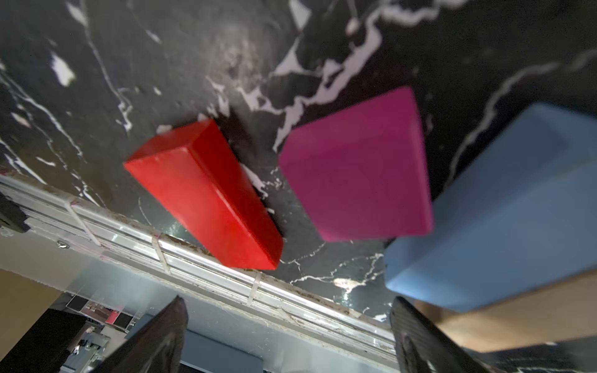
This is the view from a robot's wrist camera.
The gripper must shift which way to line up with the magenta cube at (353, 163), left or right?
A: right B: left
A
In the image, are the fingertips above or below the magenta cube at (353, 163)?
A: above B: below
B
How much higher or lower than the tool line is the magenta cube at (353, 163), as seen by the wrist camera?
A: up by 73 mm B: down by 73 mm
A
